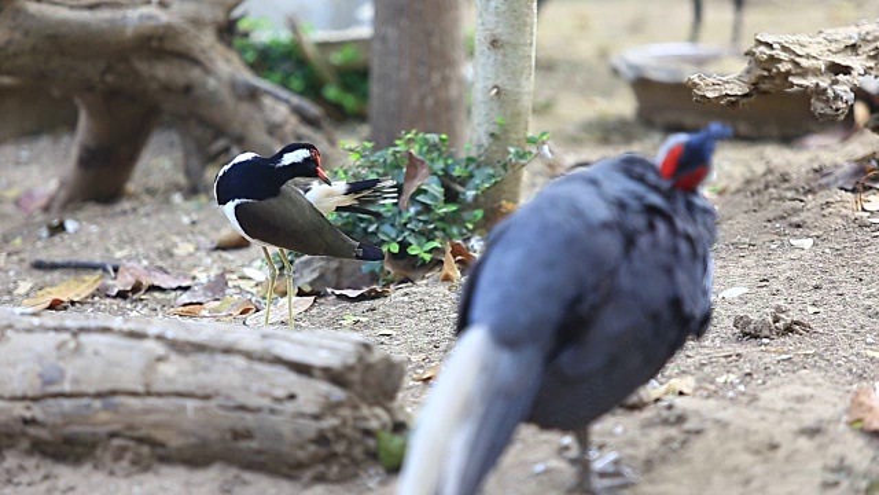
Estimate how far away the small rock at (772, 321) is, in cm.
800.0
